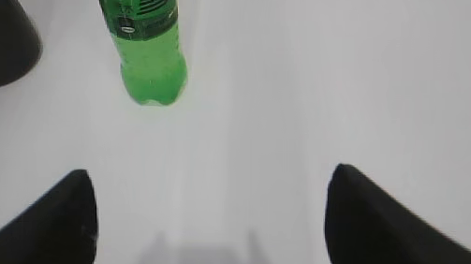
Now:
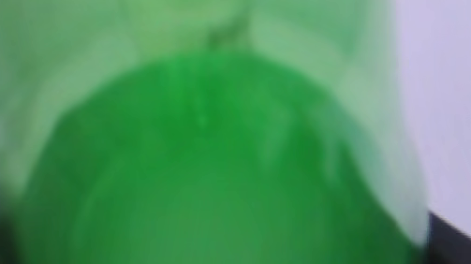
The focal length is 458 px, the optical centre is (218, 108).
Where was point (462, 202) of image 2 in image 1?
[260, 43]
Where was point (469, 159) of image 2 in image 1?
[265, 28]
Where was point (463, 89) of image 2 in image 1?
[266, 4]
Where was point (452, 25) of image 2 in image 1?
out of view
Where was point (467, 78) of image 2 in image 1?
out of view
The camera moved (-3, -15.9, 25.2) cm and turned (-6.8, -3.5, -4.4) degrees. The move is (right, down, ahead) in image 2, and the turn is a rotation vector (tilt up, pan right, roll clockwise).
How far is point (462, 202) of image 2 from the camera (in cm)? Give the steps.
In image 1: (260, 43)
Lens distortion: small
With the camera's turn undone = (260, 43) rotated by (6.8, 3.5, 4.4) degrees = (297, -10)
Parallax in y = -10 − 202 = -212 px
Pixels from centre = -10 − 108 = -118 px
Depth = (focal length × move down − pixels from centre × move ahead) ÷ parallax = (458 × (-15.9) − (-118) × 25.2) ÷ (-212) = (-7282.2 − (-2973.6)) ÷ (-212) = -4308.6 ÷ (-212) = 20.3 cm
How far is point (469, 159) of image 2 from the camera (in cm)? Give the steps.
In image 1: (265, 28)
Lens distortion: small
With the camera's turn undone = (265, 28) rotated by (6.8, 3.5, 4.4) degrees = (304, -25)
Parallax in y = -25 − 159 = -184 px
Pixels from centre = -25 − 108 = -133 px
Depth = (focal length × move down − pixels from centre × move ahead) ÷ parallax = (458 × (-15.9) − (-133) × 25.2) ÷ (-184) = (-7282.2 − (-3351.6)) ÷ (-184) = -3930.6 ÷ (-184) = 21.4 cm
